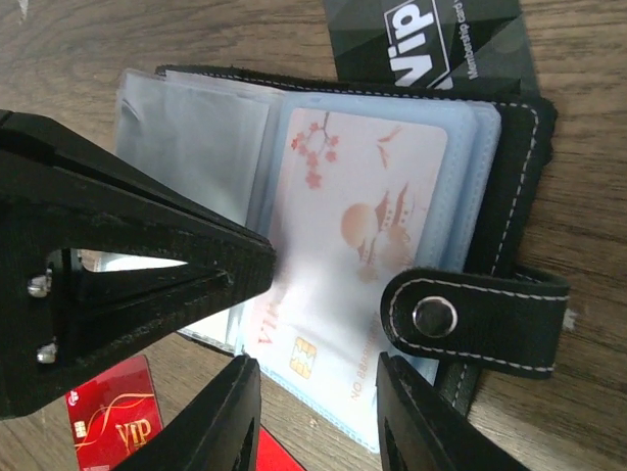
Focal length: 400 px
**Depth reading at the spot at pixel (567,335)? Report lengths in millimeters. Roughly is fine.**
98

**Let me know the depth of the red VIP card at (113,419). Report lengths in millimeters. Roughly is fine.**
204

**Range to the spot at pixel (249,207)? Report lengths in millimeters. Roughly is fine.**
140

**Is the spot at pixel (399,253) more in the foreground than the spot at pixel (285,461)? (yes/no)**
Yes

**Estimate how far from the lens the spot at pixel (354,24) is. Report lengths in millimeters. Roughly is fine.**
127

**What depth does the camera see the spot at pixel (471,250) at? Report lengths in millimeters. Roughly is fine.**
103

